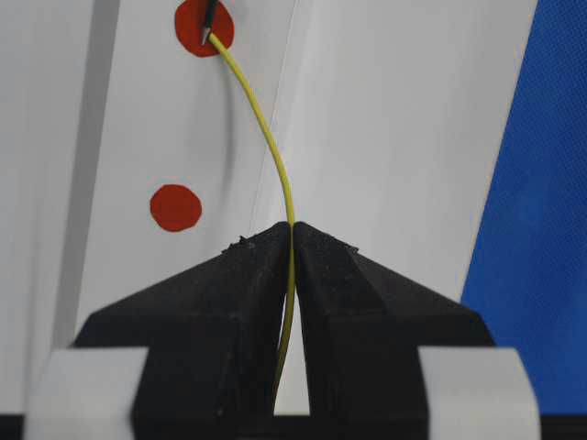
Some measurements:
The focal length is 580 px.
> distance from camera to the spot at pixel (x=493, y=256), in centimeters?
23 cm.
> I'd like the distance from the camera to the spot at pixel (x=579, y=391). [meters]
0.24 m.
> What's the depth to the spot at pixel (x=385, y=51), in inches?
8 in.
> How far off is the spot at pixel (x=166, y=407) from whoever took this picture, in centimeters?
6 cm.
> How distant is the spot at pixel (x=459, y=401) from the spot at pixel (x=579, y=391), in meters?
0.21 m.
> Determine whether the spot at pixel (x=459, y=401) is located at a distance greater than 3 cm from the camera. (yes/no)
Yes.
